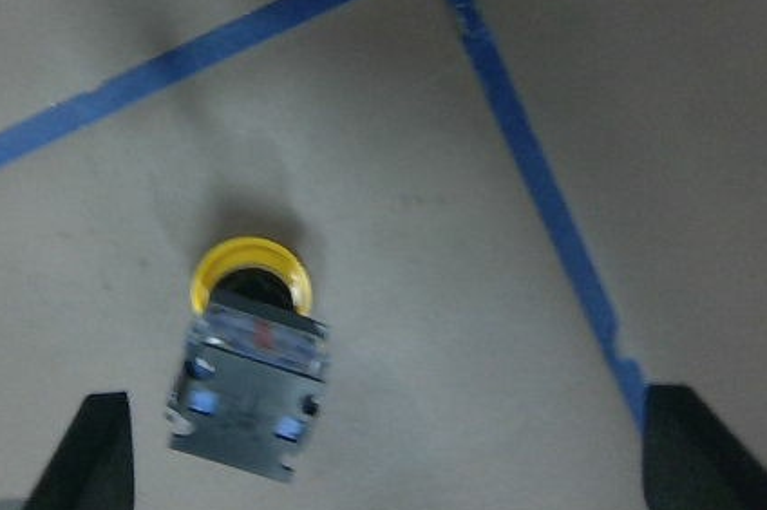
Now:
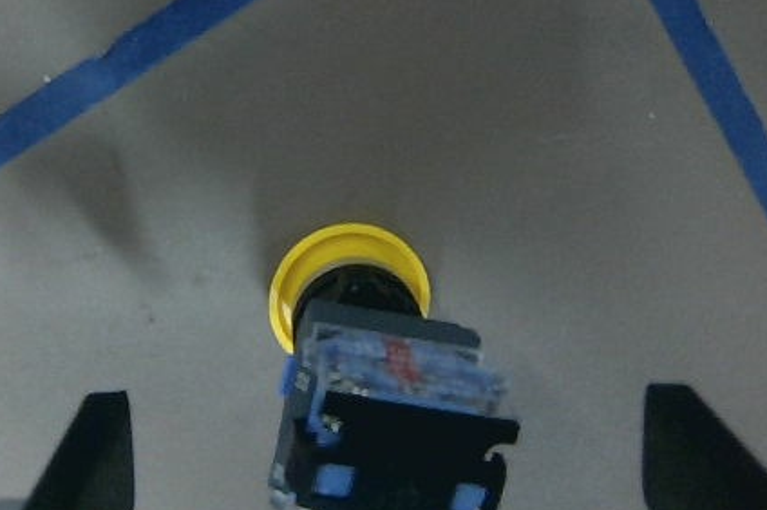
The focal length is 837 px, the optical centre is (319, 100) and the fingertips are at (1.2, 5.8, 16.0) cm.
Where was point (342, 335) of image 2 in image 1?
[226, 313]
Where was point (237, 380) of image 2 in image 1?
[168, 343]
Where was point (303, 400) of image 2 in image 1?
[192, 349]
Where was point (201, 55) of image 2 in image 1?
[163, 101]
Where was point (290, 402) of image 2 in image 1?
[185, 350]
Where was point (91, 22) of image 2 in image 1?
[87, 68]
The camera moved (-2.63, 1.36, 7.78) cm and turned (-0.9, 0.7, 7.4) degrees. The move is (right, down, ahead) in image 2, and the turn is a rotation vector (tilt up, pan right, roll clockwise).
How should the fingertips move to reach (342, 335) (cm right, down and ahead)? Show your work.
In image 1: (226, 313)
Lens distortion: small
With the camera's turn undone = (226, 313) rotated by (0.9, -0.7, -7.4) degrees = (243, 310)
Shift in x = 243 - 342 = -99 px
Pixels from centre = 243 - 319 = -76 px
Depth = (focal length × move right - pixels from centre × move ahead) / shift = (837 × (-2.63) - (-76) × 7.78) / (-99) = (-2201.31 - (-591.28)) / (-99) = -1610.03 / (-99) = 16.3 cm
Right of the camera = (x - centre x) × depth / focal length = (342 - 319) × 16.3 / 837 = 0.4 cm
Down from the camera = (y - centre y) × depth / focal length = (335 - 100) × 16.3 / 837 = 4.6 cm
Offset = (right, down, depth) - fingertips = (0.4, 4.6, 16.3) - (1.2, 5.8, 16.0) = (-0.8, -1.2, 0.3) cm
Is that point where the fingertips would close? maybe
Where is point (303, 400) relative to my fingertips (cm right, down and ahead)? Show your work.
In image 1: (192, 349)
Lens distortion: small
With the camera's turn undone = (192, 349) rotated by (0.9, -0.7, -7.4) degrees = (214, 350)
Shift in x = 214 - 303 = -89 px
Pixels from centre = 214 - 319 = -105 px
Depth = (focal length × move right - pixels from centre × move ahead) / shift = (837 × (-2.63) - (-105) × 7.78) / (-89) = (-2201.31 - (-816.9)) / (-89) = -1384.41 / (-89) = 15.6 cm
Right of the camera = (x - centre x) × depth / focal length = (303 - 319) × 15.6 / 837 = -0.3 cm
Down from the camera = (y - centre y) × depth / focal length = (400 - 100) × 15.6 / 837 = 5.6 cm
Offset = (right, down, depth) - fingertips = (-0.3, 5.6, 15.6) - (1.2, 5.8, 16.0) = (-1.5, -0.2, -0.4) cm
Is that point where the fingertips would close? yes
